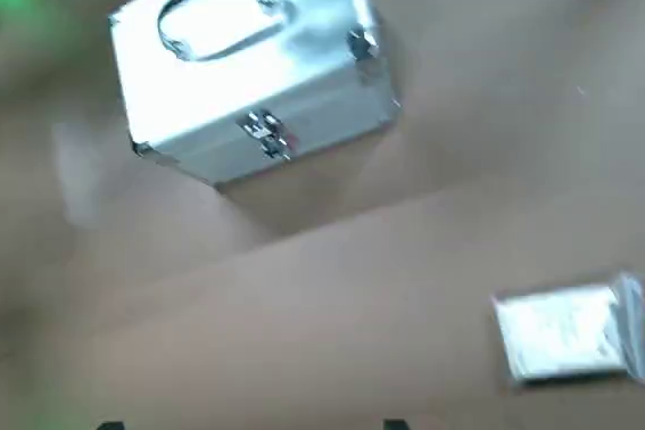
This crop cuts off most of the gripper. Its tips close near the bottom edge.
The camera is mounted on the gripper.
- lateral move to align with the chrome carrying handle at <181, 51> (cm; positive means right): -8.6
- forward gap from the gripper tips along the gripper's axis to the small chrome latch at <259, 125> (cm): 28.4
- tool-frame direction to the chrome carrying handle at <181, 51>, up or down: up
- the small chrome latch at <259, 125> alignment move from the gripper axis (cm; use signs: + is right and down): [-1.4, -16.1]
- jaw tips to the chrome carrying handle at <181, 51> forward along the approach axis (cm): 27.8
